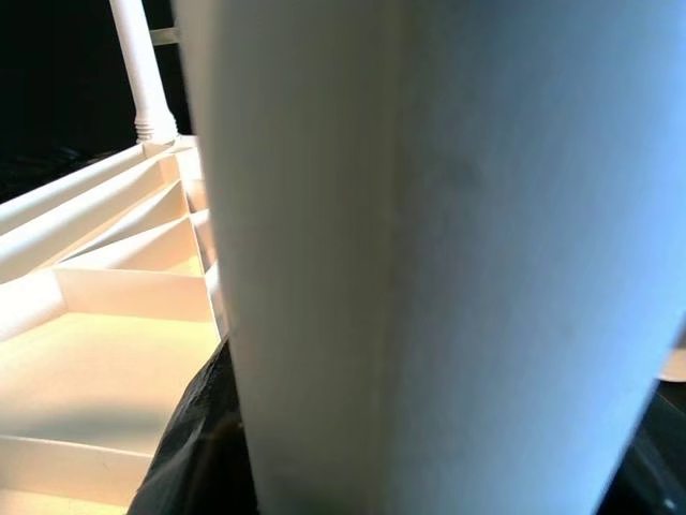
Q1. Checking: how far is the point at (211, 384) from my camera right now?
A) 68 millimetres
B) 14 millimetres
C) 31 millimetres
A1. A)

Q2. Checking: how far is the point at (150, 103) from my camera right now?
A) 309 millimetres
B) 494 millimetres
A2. B)

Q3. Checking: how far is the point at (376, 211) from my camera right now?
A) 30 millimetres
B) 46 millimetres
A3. B)

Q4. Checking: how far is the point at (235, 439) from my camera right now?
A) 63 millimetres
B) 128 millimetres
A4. A)

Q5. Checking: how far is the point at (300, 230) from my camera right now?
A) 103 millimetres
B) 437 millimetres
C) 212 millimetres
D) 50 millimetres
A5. D)

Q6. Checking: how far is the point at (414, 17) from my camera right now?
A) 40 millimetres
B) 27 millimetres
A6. A)

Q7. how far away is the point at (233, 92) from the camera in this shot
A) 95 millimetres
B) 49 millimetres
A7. B)

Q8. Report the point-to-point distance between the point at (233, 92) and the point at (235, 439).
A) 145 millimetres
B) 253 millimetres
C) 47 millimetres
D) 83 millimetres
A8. C)

